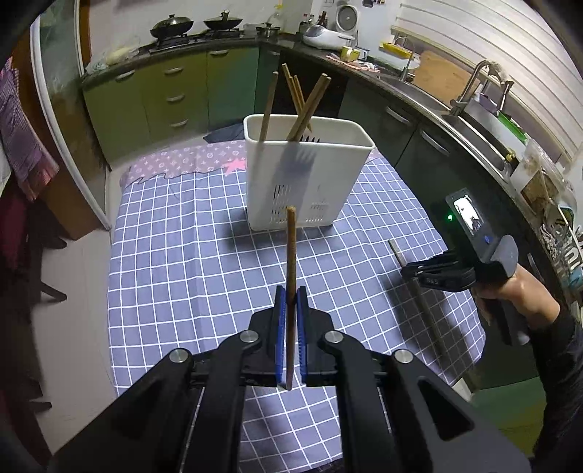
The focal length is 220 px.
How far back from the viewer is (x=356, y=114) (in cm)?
90.2

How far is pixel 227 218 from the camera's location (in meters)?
0.337

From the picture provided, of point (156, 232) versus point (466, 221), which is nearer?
point (466, 221)

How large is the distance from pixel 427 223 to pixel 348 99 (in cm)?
79.5

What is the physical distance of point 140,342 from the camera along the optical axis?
215 millimetres

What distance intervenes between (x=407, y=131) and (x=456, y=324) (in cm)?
74.4

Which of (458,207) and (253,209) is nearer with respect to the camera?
(458,207)

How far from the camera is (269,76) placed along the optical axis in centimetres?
127.9

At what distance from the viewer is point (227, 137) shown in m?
1.627

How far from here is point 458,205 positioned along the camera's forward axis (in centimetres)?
19.8

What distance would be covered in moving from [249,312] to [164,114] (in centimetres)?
162.2

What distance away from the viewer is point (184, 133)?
1.493 metres

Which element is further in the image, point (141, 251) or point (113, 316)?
point (141, 251)

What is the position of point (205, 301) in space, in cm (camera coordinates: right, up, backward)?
(-10.6, -8.0, -26.3)

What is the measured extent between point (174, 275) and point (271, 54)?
154.6 cm

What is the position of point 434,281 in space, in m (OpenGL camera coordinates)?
(0.169, -0.051, -0.219)

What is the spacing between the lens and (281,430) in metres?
0.187

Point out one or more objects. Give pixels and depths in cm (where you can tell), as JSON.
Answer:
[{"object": "brown chopstick", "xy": [290, 251]}, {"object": "sink", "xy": [477, 134]}, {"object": "white utensil holder", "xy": [310, 171], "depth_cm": 24.3}]
